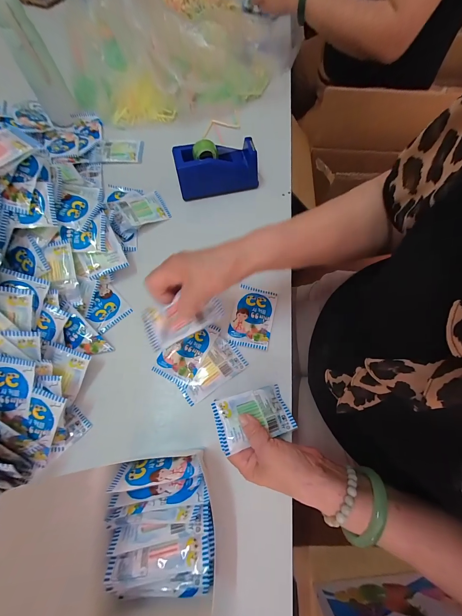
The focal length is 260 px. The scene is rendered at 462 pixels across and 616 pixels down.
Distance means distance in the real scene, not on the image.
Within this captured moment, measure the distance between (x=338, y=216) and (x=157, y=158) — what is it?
0.455 m

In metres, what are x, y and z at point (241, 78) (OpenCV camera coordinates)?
(0.025, -0.504, 0.632)

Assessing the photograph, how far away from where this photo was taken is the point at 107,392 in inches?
14.70

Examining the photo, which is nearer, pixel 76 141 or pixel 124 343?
pixel 124 343

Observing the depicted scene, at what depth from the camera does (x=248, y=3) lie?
31.55 inches

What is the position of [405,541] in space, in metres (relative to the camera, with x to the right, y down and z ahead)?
(0.169, 0.228, 0.220)

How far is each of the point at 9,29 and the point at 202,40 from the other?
32.3 centimetres

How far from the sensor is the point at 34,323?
1.204 ft

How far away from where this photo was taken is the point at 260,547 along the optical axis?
484 millimetres

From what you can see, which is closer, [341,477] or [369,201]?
[341,477]

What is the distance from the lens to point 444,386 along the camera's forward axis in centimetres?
18.0

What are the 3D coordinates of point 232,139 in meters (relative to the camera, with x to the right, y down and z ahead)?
(0.006, -0.375, 0.630)

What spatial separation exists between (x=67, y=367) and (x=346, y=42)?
2.825ft

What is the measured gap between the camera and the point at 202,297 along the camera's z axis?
11.94 inches

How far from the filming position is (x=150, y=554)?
0.236 meters

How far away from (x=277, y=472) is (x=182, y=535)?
114 mm

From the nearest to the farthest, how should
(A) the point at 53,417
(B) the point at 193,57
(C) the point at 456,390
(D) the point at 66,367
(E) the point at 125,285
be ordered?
(C) the point at 456,390 < (A) the point at 53,417 < (D) the point at 66,367 < (E) the point at 125,285 < (B) the point at 193,57

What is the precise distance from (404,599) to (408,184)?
62.1cm

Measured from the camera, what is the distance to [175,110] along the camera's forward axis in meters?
0.605

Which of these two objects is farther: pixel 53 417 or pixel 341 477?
pixel 53 417

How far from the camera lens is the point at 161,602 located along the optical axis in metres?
0.236

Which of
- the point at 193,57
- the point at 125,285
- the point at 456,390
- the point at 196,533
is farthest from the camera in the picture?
the point at 193,57

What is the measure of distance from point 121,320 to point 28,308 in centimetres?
11.6
